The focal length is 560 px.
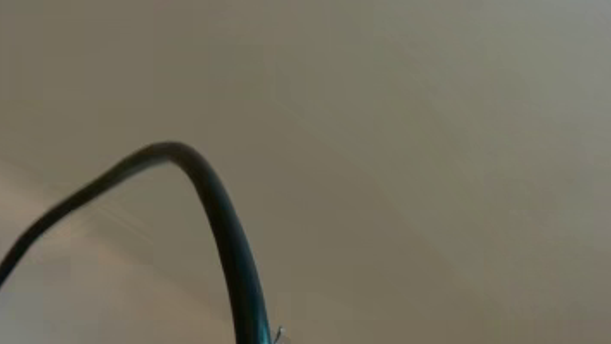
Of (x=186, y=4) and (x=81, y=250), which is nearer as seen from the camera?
(x=186, y=4)

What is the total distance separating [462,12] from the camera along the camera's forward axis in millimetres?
466

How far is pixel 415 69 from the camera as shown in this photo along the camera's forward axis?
500 millimetres

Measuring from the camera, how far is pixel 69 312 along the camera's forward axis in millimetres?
501

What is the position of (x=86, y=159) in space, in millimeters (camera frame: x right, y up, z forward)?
(-212, 12, 528)

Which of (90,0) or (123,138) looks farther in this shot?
(123,138)

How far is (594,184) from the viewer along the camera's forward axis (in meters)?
0.628

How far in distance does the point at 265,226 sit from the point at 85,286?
200 mm

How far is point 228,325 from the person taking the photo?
2.282 feet

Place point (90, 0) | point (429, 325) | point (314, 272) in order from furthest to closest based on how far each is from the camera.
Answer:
1. point (429, 325)
2. point (314, 272)
3. point (90, 0)

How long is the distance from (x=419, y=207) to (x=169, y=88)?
0.302m

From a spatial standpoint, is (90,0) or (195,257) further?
(195,257)

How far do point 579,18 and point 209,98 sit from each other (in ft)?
1.043

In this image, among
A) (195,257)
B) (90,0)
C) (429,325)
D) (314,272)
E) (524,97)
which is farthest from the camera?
(429,325)

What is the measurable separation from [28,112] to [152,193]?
0.144 m

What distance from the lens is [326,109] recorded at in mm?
519

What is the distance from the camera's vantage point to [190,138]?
0.524 m

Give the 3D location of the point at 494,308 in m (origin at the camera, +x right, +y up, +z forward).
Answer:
(0.260, -0.190, 0.788)

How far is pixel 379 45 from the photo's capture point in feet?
1.573

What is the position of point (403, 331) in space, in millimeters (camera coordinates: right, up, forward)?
(139, -229, 808)

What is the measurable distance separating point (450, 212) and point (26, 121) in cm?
44.6

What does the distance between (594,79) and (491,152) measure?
11.1cm

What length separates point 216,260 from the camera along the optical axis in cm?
65.5
